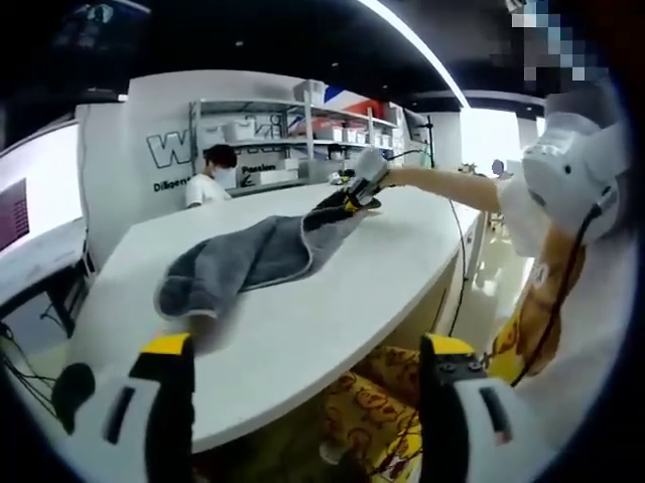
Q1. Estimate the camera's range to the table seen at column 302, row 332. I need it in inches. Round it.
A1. 8 inches

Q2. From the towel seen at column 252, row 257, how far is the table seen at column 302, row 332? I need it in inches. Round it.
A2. 8 inches

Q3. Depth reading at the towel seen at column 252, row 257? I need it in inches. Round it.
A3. 14 inches

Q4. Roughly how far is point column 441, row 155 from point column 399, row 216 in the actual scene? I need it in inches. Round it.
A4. 243 inches

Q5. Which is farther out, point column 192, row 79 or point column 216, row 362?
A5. point column 192, row 79

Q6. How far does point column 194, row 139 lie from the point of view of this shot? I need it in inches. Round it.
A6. 101 inches

